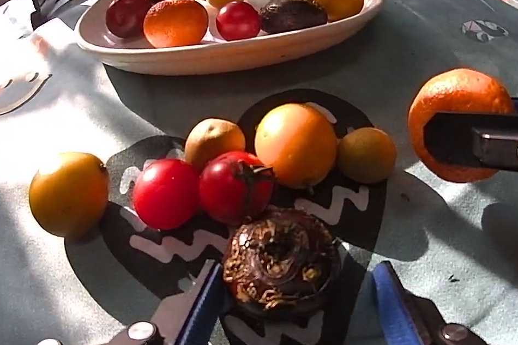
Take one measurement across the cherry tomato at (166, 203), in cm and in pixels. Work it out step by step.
Actual size ≈ 3.0 cm
Edge pixels: (166, 158), (166, 230)
Size in the image = 230 - 158 = 72 px
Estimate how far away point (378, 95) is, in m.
0.195
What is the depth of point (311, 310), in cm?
10.9
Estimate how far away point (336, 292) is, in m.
0.123
